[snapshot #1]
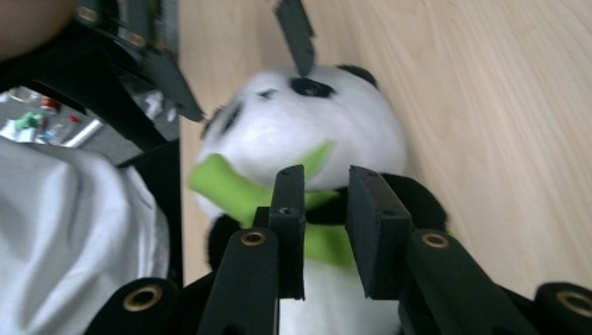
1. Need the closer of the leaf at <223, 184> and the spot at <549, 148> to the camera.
the leaf at <223, 184>
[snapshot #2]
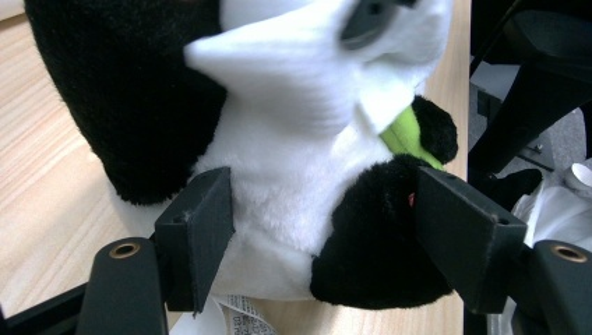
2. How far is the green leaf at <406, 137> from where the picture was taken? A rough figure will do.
approximately 122 millimeters
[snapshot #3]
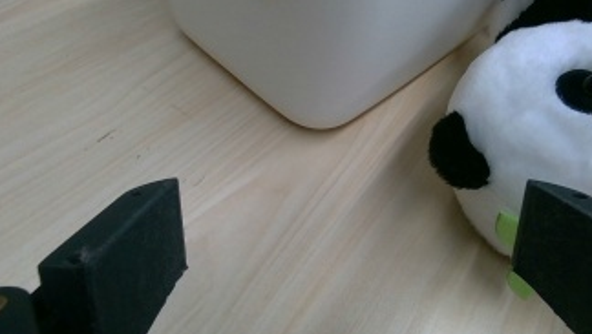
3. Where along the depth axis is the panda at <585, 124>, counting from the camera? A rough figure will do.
approximately 151 millimeters
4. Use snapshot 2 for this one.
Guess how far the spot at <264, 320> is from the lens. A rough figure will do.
approximately 158 millimeters
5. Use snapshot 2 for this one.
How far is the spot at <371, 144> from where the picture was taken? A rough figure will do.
approximately 113 millimeters
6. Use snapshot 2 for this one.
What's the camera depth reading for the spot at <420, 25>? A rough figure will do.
approximately 92 millimeters
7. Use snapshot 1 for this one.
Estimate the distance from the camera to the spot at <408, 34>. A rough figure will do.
approximately 283 millimeters
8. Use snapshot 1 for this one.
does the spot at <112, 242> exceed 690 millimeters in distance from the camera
no
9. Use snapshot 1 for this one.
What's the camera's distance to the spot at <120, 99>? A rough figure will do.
approximately 474 millimeters
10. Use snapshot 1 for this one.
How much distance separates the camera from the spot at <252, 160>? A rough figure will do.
approximately 154 millimeters
